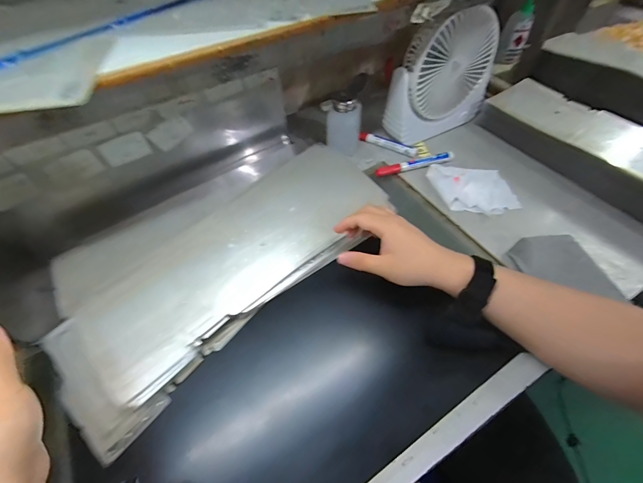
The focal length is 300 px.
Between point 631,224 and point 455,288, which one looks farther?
point 631,224

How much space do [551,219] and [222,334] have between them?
51.3 centimetres

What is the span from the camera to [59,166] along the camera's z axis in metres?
0.42

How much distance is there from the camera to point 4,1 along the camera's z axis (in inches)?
14.97

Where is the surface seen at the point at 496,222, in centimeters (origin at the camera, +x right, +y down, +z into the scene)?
(27.1, -3.0, 47.0)

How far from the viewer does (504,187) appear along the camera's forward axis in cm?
50.6

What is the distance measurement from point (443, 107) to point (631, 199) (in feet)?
1.07

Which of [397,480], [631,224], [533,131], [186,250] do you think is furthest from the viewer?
[533,131]

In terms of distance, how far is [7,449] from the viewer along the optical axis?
207mm

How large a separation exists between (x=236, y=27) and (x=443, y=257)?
1.060ft

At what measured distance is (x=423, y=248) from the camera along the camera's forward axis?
1.118 ft

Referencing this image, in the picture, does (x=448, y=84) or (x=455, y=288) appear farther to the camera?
(x=448, y=84)

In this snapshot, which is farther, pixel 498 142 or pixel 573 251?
pixel 498 142

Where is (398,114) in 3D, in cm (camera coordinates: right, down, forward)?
(13.9, -22.8, 54.8)

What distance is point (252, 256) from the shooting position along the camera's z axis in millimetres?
405

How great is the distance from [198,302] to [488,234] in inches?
16.39

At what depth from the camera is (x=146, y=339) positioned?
0.34m

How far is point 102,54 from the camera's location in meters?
0.28

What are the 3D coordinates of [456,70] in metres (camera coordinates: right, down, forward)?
(0.226, -0.285, 0.509)

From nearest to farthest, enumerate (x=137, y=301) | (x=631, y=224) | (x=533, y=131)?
(x=137, y=301), (x=631, y=224), (x=533, y=131)

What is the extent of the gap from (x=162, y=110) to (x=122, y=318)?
11.73 inches

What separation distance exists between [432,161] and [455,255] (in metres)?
0.26

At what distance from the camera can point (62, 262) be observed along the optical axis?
0.46m
